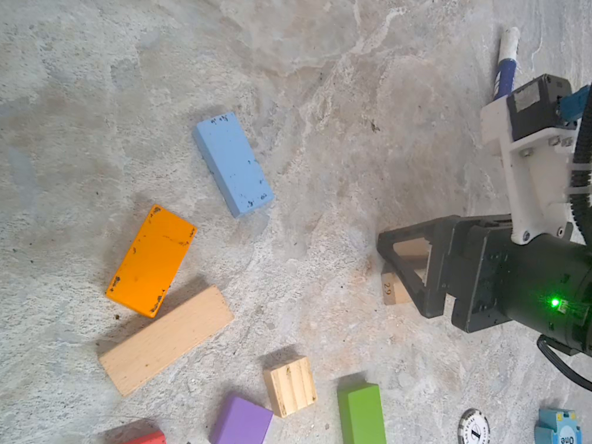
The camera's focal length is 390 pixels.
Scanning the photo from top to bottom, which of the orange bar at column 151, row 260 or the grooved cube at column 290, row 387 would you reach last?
the grooved cube
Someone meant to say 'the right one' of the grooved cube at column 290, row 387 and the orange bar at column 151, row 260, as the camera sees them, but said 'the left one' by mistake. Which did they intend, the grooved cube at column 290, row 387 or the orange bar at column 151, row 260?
the grooved cube
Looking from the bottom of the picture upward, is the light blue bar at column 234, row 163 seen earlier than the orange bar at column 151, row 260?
no
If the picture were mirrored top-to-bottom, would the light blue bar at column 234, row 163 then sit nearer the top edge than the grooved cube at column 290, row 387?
no
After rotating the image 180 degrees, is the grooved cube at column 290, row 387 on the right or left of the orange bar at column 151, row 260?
left
